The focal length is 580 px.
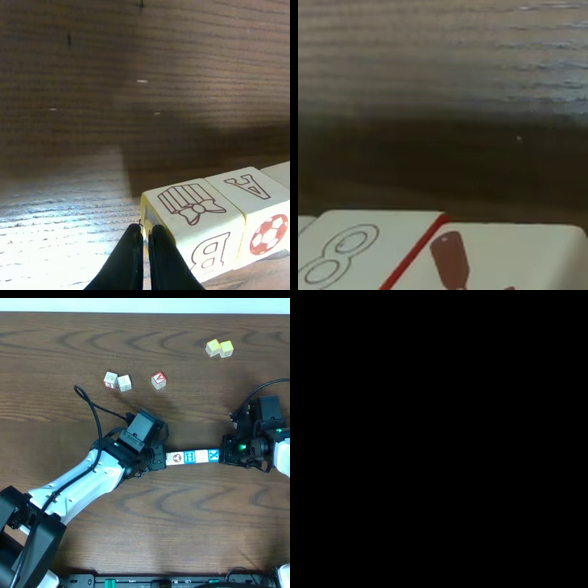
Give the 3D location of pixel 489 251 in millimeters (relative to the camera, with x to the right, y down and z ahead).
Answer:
(8, 19, 103)

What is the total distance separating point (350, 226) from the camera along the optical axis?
0.13 meters

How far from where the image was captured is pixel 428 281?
0.10 meters

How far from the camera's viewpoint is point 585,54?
0.11 m

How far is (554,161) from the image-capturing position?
4.81 inches

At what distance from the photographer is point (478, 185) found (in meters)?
0.14

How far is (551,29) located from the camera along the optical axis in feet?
0.38

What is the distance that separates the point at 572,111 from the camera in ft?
0.38

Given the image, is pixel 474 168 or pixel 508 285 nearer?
pixel 508 285

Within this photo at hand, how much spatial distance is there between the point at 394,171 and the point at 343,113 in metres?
0.02

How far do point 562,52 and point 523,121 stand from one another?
1.8 centimetres

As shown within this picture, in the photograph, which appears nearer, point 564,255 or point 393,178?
point 564,255

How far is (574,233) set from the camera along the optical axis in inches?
3.89

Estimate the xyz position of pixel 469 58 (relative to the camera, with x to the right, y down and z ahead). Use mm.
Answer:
(6, -19, 129)

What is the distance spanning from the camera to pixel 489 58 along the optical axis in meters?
0.13

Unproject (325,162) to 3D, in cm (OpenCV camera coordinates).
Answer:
(-2.9, 0.5, 16.6)

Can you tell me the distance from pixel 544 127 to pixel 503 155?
0.51 inches

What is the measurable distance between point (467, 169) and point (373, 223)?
0.99 inches

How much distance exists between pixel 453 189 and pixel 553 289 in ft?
0.18

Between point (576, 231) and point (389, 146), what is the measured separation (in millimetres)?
64
